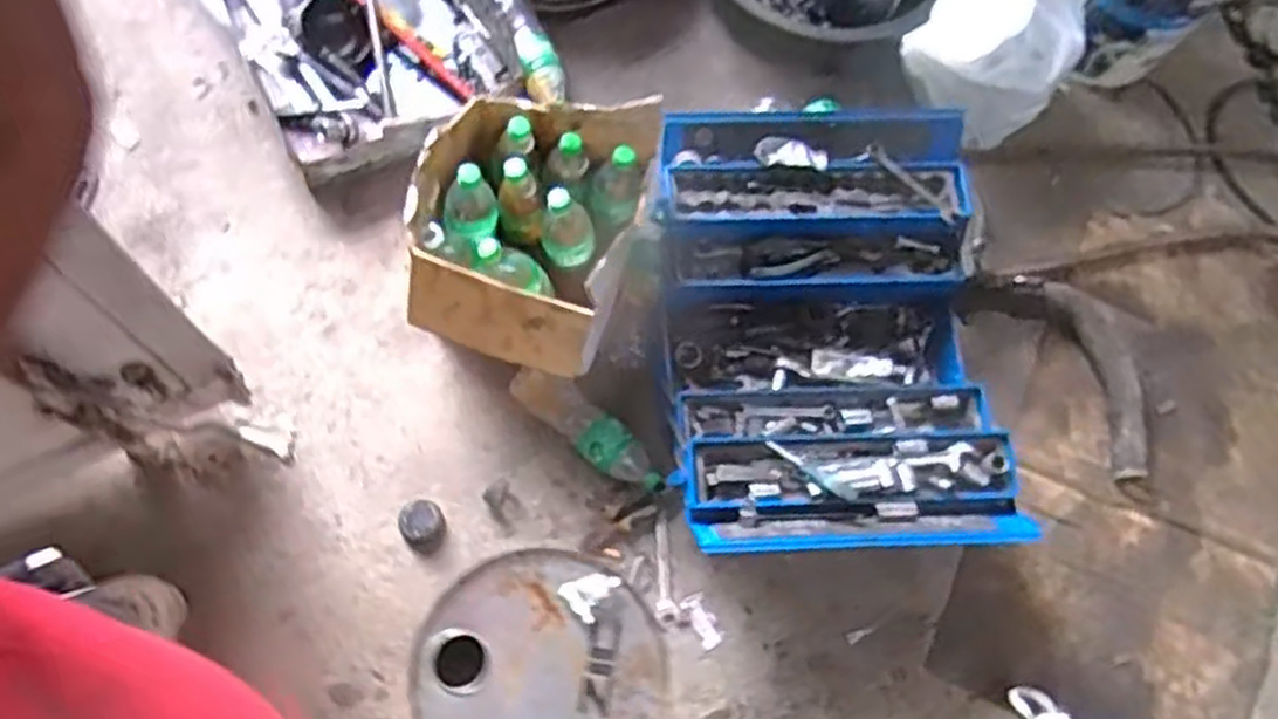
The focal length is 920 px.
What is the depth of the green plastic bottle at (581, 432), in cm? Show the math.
Edge pixels: (521, 371), (657, 488)
Actual span: about 27.7 cm
Span in the image = sqrt((657 - 521)^2 + (488 - 371)^2) = 179 px
Distance = focal length * actual span / span in the image = 920 * 27.7 / 179 = 142.4 cm
